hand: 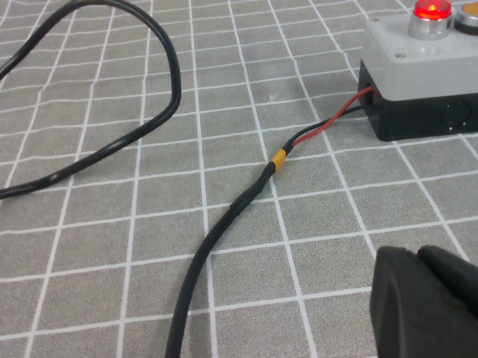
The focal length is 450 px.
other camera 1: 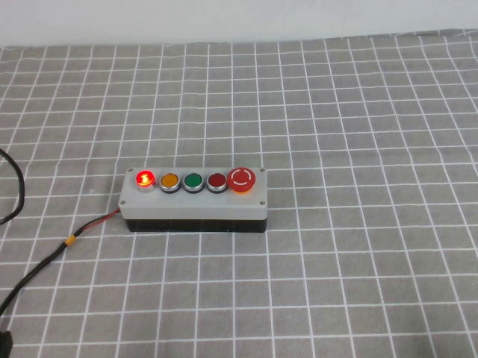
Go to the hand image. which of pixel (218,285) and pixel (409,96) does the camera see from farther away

Pixel (409,96)

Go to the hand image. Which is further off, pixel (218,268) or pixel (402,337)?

Pixel (218,268)

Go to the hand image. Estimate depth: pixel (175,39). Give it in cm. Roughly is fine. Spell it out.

Fifty-one centimetres

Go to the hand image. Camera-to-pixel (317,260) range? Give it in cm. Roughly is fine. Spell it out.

Twenty-seven centimetres

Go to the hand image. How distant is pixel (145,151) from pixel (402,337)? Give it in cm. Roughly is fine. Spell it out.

Thirty centimetres

